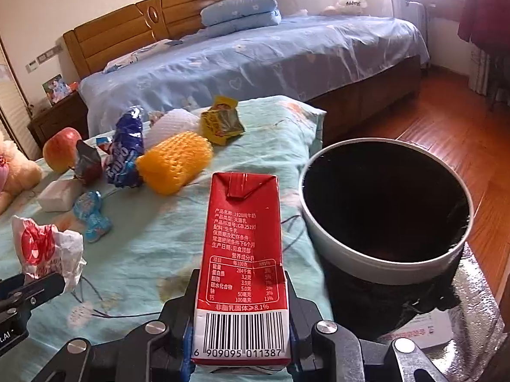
| the red carton seen at (x=243, y=258) measured width | 3cm |
| sensor-to-red carton seen at (x=243, y=258) distance | 10cm |
